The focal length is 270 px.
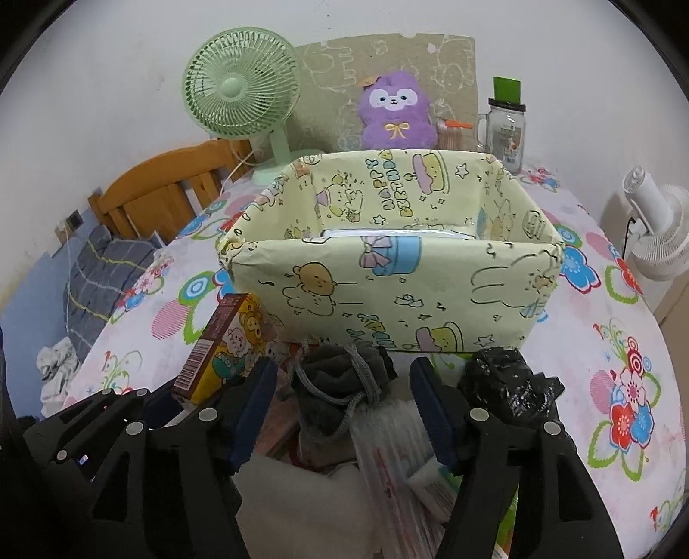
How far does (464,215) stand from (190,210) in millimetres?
850

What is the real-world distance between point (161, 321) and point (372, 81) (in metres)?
0.55

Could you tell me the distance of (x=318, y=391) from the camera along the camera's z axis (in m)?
0.14

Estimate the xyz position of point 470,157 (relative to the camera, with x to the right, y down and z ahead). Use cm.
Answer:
(11.8, -12.7, 20.0)

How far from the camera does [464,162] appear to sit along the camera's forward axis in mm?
204

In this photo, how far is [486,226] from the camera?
0.21m

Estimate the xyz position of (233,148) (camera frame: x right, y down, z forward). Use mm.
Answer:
(-275, -368, 554)

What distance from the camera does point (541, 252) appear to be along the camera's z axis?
101 mm

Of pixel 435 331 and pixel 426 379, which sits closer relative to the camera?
pixel 426 379

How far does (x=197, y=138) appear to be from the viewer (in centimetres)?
57.1

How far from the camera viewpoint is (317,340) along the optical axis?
187 millimetres

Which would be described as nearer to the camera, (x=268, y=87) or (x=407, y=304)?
(x=407, y=304)

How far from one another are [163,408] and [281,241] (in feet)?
0.35

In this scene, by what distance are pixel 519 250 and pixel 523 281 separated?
0.065 feet

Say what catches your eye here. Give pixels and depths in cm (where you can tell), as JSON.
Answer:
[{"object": "cord", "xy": [370, 376]}, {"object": "green lid", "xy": [507, 90]}, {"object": "bin", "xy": [388, 293], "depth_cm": 13.7}, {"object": "clear plastic packet", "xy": [388, 439]}, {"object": "green fan", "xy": [241, 86], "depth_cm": 29.1}, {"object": "white fan", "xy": [655, 232]}]

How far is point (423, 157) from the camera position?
0.21 metres

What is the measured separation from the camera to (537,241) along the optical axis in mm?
121

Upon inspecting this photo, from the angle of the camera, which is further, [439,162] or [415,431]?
[439,162]
